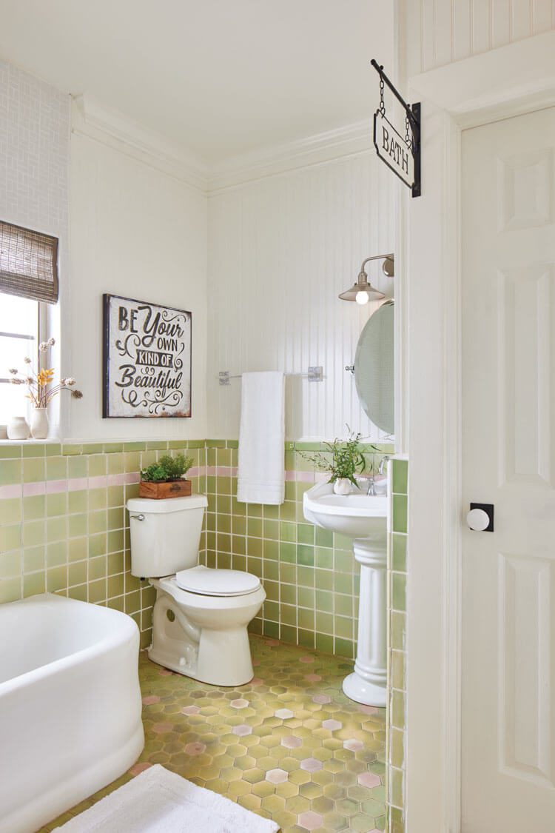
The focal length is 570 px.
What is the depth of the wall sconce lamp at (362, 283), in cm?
266.4
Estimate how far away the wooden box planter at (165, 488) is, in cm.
283.2
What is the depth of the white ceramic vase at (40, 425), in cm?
248.8
